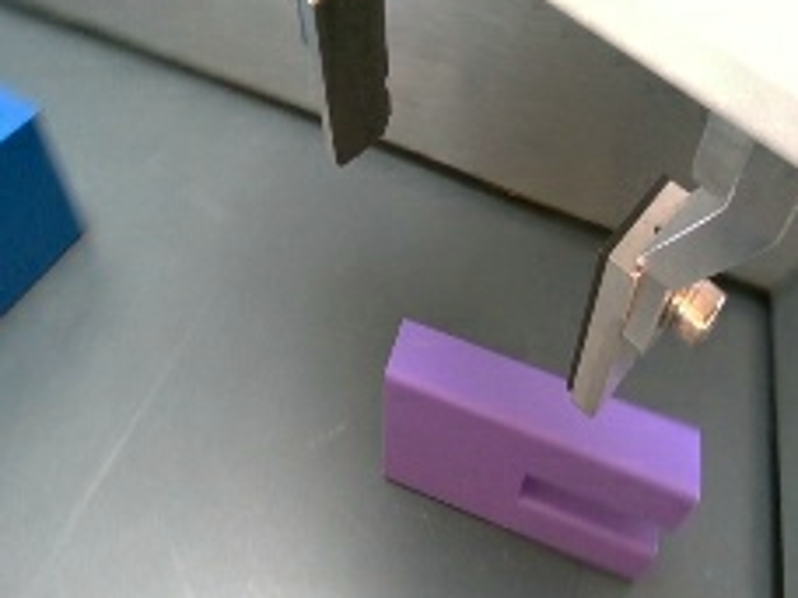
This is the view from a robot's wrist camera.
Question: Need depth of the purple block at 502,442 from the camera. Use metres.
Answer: Around 0.174 metres

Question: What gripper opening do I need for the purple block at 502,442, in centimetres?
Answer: Around 5.2 centimetres

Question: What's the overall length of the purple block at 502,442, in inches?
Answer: Around 3.8 inches

